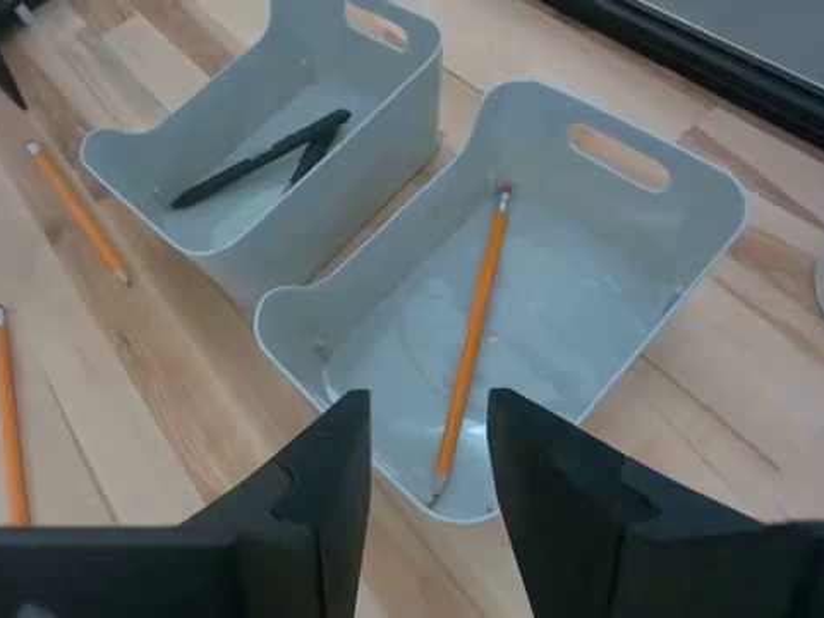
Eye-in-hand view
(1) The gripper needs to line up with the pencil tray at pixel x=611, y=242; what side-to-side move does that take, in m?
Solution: About 0.124 metres right, I think.
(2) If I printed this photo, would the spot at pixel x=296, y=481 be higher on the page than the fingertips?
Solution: No.
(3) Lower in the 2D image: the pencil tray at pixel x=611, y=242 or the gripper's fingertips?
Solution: In the 2D image, the gripper's fingertips appear lower than the pencil tray at pixel x=611, y=242.
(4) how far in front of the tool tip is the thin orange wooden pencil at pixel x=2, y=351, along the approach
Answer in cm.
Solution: Still 23.5 centimetres.
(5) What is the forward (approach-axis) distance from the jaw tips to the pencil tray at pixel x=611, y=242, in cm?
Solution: Something like 21.6 centimetres.
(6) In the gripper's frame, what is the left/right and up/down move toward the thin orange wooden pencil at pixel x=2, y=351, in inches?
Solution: Go 10.1 inches left and 3.8 inches down.
